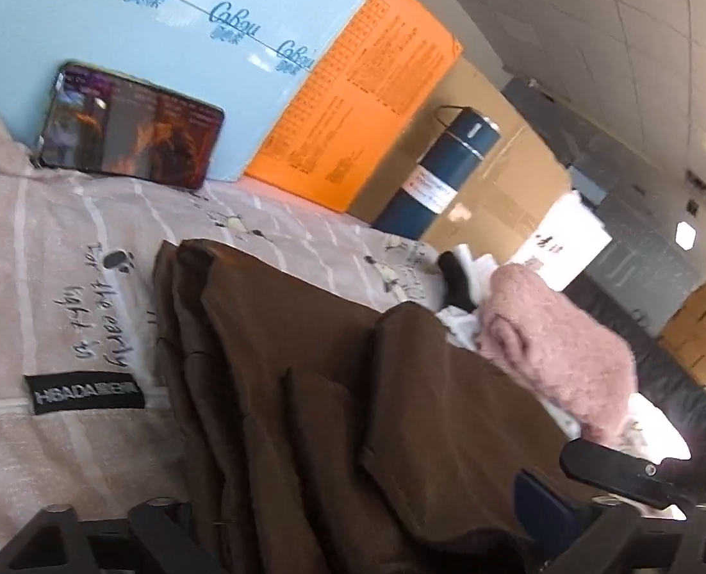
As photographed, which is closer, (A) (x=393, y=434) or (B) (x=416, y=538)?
(B) (x=416, y=538)

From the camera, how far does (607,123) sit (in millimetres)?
4876

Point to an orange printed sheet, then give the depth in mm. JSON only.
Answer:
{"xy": [359, 91], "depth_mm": 542}

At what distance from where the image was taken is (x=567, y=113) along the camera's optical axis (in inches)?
223.83

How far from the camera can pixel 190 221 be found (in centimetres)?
29.9

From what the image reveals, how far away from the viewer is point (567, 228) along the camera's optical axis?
3.175 ft

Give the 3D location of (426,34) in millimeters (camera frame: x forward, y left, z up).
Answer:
(530, -83, 316)

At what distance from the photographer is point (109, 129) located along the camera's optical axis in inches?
11.58

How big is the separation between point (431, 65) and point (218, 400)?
548mm

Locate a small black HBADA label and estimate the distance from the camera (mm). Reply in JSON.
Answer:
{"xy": [86, 395], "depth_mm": 144}

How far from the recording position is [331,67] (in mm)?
504

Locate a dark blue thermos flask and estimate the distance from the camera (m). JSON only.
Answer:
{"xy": [437, 175], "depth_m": 0.609}

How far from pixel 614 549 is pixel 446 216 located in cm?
71.9

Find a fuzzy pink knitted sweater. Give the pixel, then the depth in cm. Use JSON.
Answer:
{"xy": [558, 355], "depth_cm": 43.6}

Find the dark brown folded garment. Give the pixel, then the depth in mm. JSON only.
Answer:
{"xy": [295, 381], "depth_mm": 144}

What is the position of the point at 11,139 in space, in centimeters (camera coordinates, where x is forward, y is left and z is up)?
(23.3, 21.2, 10.0)

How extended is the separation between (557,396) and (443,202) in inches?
12.13

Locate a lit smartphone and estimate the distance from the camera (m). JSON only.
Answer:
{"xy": [128, 124], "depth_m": 0.307}

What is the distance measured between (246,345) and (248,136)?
0.340 m

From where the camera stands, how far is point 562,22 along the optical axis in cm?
345.8

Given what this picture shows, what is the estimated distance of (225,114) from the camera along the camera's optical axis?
0.396 meters

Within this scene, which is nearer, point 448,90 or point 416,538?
point 416,538

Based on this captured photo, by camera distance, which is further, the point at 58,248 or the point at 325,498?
the point at 58,248
